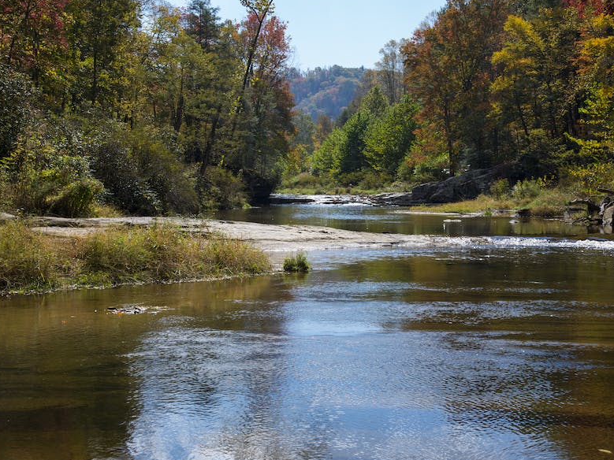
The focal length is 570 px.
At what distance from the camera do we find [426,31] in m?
46.7

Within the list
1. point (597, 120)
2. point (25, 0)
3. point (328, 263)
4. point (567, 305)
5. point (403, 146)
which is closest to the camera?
point (567, 305)

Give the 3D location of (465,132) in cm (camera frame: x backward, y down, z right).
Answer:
(-4451, -767, 1249)

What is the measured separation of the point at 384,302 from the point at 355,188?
197 feet

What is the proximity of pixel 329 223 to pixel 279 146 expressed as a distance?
34.0 meters

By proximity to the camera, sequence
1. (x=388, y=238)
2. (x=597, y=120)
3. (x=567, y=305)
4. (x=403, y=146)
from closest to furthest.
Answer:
(x=567, y=305), (x=388, y=238), (x=597, y=120), (x=403, y=146)

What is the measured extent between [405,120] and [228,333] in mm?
64139

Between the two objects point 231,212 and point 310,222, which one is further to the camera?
point 231,212

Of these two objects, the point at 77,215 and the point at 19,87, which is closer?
the point at 77,215

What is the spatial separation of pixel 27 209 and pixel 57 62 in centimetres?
1441

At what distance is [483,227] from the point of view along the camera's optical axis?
2294 cm

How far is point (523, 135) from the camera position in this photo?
42.5 m

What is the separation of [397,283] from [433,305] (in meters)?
1.96

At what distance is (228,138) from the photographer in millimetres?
37961

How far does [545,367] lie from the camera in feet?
15.6

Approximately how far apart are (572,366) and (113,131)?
67.2 ft

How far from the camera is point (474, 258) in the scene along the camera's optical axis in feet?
43.8

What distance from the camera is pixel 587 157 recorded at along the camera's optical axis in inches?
1347

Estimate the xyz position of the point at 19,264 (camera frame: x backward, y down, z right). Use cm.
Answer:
(-853, 51, -431)

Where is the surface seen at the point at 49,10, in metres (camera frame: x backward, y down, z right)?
(-22.70, -8.77, -10.30)

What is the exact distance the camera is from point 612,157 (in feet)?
94.6

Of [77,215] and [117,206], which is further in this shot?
[117,206]

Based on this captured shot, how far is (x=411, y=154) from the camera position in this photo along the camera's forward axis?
184 feet
